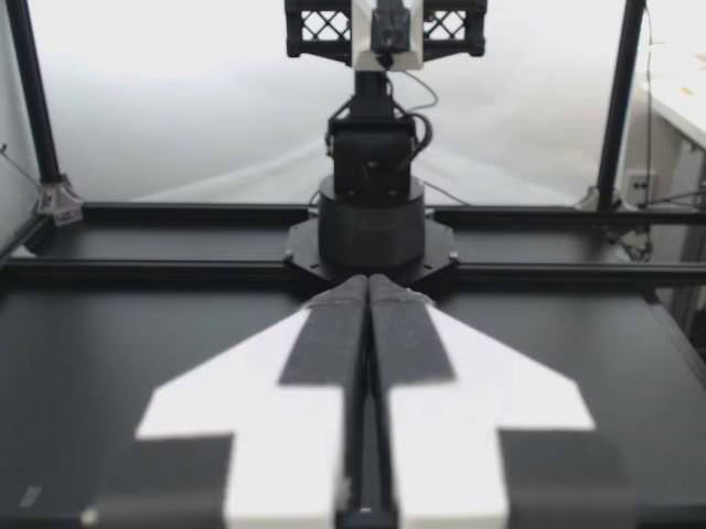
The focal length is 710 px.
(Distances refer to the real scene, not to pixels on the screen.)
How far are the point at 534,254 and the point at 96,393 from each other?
0.50 meters

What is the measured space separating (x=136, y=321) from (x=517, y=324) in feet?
1.25

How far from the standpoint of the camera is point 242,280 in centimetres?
76.1

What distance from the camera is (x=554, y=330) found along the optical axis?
0.70m

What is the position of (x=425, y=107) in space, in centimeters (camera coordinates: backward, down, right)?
(-94.7, -20.7, 6.8)

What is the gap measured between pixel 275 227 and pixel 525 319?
33.6 cm

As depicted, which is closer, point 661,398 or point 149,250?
point 661,398

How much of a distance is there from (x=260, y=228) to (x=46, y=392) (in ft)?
1.13

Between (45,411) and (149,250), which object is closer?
(45,411)

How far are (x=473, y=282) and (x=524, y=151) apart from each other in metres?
0.28

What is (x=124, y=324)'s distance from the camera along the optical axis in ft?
2.27

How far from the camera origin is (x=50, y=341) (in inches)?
26.21

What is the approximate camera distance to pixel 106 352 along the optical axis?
65.0cm

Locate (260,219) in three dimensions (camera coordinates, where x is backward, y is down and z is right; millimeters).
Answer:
(-886, -52, -143)

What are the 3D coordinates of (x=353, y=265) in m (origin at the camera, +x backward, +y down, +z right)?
(-0.716, 0.004, -0.022)

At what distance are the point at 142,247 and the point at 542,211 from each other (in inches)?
19.59

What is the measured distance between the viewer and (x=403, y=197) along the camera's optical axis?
0.70 metres

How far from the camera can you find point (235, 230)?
34.28 inches

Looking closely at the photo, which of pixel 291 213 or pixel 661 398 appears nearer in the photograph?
pixel 661 398

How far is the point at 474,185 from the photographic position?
0.99 metres

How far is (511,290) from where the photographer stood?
2.501 feet
